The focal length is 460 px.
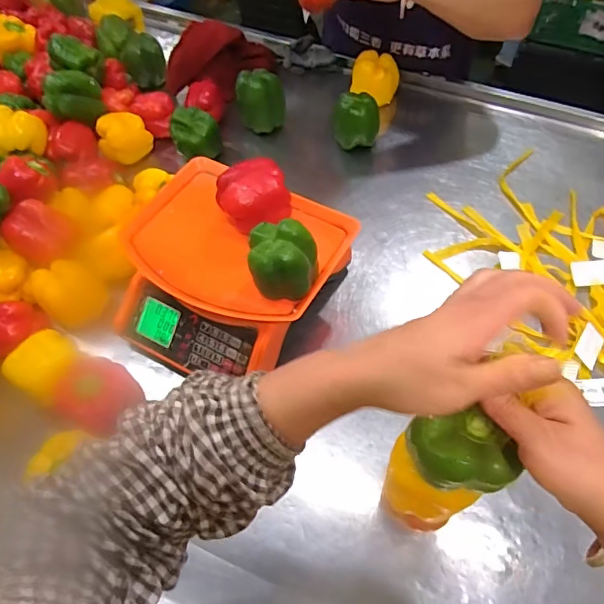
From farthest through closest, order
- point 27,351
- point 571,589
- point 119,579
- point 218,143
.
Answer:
point 218,143 → point 27,351 → point 571,589 → point 119,579

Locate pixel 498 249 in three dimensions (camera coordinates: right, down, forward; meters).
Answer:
(0.327, -0.086, 0.750)

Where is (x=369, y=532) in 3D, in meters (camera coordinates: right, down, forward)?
(0.082, 0.281, 0.531)

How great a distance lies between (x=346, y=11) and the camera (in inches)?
39.72

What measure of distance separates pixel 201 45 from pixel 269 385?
0.93m

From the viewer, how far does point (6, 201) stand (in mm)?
707

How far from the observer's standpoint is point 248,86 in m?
0.91

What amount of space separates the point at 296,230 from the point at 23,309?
1.406 ft

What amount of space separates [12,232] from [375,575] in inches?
27.24

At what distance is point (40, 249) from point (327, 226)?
1.466ft

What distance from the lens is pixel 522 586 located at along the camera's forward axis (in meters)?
0.48

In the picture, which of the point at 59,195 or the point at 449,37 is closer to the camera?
the point at 59,195

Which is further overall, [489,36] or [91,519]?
[489,36]

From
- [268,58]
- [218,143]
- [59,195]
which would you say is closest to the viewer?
[59,195]

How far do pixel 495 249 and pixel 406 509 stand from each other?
492 millimetres

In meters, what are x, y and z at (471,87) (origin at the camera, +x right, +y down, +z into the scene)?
(0.374, -0.464, 1.027)

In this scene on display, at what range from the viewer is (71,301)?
74.3 cm

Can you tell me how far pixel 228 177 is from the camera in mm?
609

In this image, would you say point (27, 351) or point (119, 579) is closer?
point (119, 579)

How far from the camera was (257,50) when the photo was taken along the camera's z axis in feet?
3.43

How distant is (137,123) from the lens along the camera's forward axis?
3.037 ft

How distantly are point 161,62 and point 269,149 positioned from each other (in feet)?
0.97

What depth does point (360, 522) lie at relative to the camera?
21.15 inches
